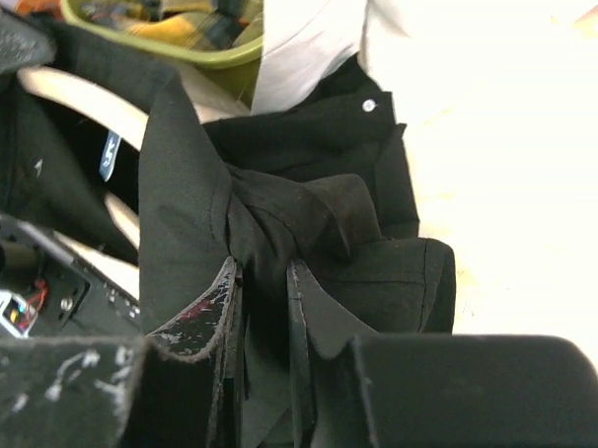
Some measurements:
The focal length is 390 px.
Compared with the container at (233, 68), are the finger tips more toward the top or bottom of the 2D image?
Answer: bottom
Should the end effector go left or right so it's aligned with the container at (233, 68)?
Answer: left
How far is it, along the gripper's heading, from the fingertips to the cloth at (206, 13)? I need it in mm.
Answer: 311 millimeters
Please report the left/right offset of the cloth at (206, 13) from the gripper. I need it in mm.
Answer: left by 69 millimeters
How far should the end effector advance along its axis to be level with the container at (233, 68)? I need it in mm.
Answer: 228 millimeters
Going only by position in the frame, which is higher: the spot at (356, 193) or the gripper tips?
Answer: the spot at (356, 193)
